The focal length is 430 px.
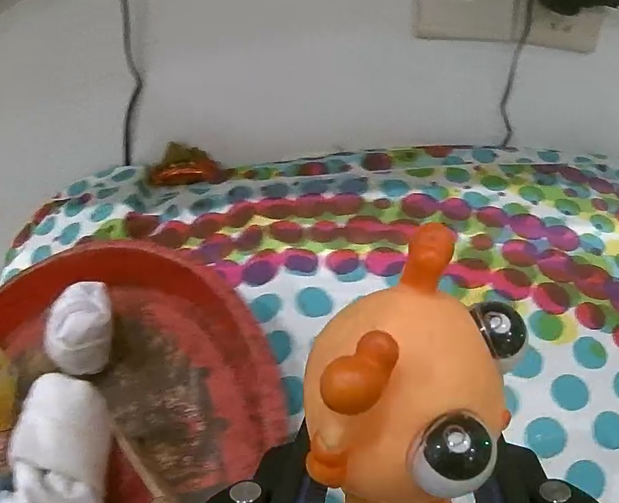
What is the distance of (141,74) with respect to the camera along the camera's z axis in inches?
14.16

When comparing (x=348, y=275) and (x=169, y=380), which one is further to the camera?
(x=348, y=275)

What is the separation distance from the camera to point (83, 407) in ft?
0.56

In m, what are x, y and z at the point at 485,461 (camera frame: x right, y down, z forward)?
(0.029, 0.036, 0.062)

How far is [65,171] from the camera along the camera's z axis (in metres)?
0.43

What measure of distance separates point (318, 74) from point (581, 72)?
249mm

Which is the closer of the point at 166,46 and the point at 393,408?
the point at 393,408

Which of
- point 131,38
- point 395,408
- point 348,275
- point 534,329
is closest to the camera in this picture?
point 395,408

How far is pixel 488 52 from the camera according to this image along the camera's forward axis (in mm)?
327

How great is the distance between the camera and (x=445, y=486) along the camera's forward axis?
0.06 meters

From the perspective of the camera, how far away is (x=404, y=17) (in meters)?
0.32

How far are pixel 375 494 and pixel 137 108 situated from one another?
1.347 ft

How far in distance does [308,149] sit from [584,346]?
303 millimetres

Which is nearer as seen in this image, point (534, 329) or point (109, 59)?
point (534, 329)

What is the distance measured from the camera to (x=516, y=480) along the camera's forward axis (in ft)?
0.22

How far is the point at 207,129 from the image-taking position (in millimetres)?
401

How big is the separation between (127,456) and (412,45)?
0.36 m

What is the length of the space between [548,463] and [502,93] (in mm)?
323

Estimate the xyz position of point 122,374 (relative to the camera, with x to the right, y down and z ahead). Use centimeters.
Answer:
(-12.9, 7.7, 25.9)

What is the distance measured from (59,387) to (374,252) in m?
0.22

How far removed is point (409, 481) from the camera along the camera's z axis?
0.217 feet

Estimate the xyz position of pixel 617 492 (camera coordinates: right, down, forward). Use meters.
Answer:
(0.155, 0.124, 0.151)

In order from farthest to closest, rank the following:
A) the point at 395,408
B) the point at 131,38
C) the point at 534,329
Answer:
the point at 131,38 → the point at 534,329 → the point at 395,408
